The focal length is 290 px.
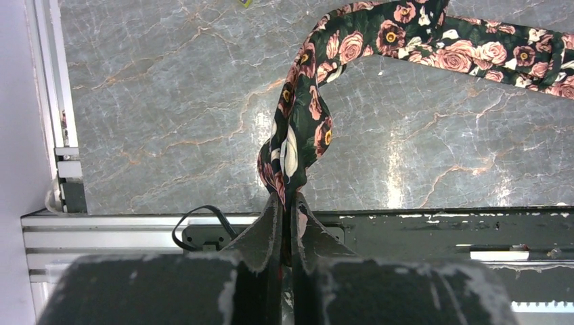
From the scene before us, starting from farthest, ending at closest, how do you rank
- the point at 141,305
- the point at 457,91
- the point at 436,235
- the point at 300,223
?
the point at 436,235 > the point at 457,91 > the point at 300,223 > the point at 141,305

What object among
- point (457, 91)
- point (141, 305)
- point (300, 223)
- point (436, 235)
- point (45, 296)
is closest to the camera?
point (141, 305)

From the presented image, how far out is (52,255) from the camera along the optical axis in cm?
38.1

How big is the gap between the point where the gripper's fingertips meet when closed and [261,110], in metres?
0.213

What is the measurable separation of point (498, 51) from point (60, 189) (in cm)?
56.1

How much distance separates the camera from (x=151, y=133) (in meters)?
0.353

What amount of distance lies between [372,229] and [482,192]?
0.451 ft

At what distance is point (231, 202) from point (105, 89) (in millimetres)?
204

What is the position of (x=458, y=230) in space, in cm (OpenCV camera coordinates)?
(20.3, 8.1, 35.3)

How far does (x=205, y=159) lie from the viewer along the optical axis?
35.5 cm

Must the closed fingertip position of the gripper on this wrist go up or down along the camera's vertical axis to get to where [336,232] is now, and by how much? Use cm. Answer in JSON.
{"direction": "down", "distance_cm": 6.6}

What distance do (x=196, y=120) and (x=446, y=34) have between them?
294 mm

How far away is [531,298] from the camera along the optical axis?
0.356m

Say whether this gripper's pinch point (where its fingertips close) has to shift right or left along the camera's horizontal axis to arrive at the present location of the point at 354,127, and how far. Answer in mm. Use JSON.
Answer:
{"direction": "right", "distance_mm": 75}

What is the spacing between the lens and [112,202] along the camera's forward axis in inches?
14.52

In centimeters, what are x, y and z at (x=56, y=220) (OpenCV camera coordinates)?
(-30.5, 7.4, 37.5)

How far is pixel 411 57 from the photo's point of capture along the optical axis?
0.323 m

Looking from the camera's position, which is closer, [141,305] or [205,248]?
[141,305]

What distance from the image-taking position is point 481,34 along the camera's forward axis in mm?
308

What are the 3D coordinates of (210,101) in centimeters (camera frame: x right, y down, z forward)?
(-9.6, -7.3, 34.5)

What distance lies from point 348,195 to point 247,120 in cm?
15.0

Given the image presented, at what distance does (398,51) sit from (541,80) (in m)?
0.160

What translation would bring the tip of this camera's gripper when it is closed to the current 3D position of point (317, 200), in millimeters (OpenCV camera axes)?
(34, 27, 207)

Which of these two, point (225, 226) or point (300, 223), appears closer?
point (300, 223)

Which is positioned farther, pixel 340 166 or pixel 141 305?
pixel 340 166

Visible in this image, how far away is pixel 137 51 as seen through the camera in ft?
1.116

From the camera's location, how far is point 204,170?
357mm
